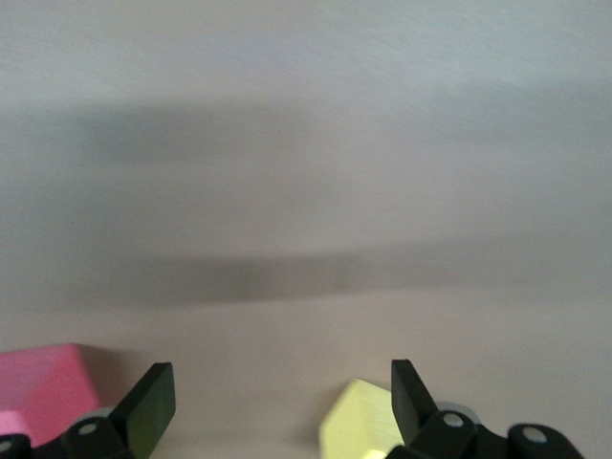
The yellow block: left or right of the hand? Reply in plain English.
=> That's right.
How much more must the gripper move forward for its fingers to be level with the yellow block? Reply in plain English.
=> It's 7.4 cm.
In the gripper's own coordinates, how far up or down is the yellow block from its approach axis? Reply in plain English.
=> Moving 8.3 cm down aligns it.
